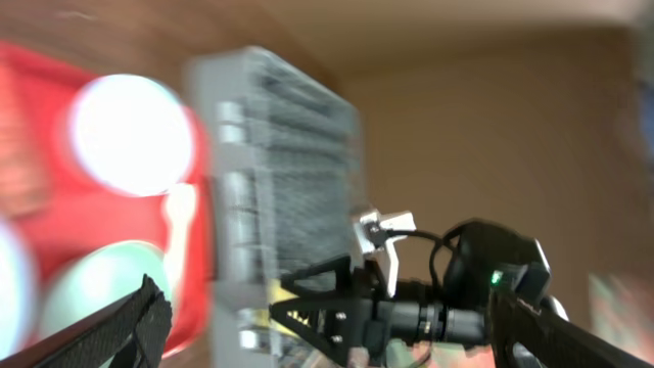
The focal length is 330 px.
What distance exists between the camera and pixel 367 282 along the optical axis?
0.289m

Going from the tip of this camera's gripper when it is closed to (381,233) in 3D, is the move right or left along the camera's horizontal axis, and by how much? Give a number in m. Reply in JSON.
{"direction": "right", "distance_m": 0.046}

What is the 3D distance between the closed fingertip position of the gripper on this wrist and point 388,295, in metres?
0.197

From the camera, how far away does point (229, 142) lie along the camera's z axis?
1.476 feet

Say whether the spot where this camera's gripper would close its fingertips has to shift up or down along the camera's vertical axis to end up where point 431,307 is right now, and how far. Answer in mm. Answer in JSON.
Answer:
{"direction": "down", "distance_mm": 74}

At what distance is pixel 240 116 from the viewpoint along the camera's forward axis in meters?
0.442

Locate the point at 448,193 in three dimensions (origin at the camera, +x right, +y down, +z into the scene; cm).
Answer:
(33.6, 2.4, 93.2)

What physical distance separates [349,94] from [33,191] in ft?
2.827

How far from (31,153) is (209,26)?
31.4cm

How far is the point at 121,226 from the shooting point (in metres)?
0.348

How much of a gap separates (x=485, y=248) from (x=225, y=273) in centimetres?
34.4

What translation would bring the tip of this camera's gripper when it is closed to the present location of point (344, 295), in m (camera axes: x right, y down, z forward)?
(0.014, 0.056, 0.174)

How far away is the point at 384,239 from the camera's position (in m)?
0.285

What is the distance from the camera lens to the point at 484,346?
288 millimetres

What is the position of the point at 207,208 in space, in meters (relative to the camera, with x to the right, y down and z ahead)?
(-0.166, 0.032, 0.456)

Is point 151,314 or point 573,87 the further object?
point 573,87

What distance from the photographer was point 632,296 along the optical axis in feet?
2.586

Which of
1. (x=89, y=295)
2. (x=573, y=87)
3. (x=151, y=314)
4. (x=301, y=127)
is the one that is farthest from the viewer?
(x=573, y=87)

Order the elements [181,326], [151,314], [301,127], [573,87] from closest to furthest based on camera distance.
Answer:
[151,314]
[181,326]
[301,127]
[573,87]

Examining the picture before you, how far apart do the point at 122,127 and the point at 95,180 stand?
0.059 m

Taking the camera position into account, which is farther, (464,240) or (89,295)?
(89,295)

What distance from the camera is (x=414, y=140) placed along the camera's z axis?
957 millimetres

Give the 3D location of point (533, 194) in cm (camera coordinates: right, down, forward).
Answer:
(53.3, 2.5, 85.4)

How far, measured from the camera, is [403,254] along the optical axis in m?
1.009

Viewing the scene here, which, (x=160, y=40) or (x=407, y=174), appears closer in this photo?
(x=160, y=40)

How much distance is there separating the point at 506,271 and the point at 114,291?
0.363 meters

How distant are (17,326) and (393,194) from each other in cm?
85.3
